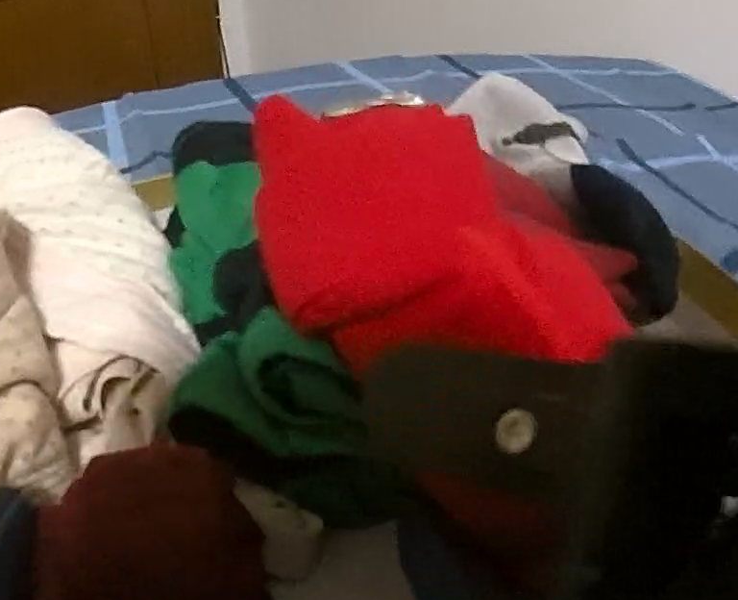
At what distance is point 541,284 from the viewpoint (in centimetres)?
11.0

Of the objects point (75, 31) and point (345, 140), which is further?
point (75, 31)

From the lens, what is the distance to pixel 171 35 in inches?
46.66

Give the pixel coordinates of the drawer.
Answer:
[731, 304]

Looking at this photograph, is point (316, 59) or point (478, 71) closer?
point (478, 71)

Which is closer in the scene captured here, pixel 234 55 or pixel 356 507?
pixel 356 507

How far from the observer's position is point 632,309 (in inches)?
6.79

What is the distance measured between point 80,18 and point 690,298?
1.21m

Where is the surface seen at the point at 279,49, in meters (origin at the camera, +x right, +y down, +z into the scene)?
(-0.179, -0.577, 1.259)

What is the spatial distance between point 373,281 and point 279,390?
0.105 ft

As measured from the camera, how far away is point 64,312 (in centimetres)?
13.4

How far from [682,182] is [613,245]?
0.22 m

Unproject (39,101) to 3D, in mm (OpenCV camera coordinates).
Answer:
(-652, -430, 1029)

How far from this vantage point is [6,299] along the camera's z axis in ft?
0.38

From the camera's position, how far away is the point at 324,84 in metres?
0.45

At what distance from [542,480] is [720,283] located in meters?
0.17

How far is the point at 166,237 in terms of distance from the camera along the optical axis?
17.3cm

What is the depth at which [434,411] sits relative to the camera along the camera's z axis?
0.279 ft
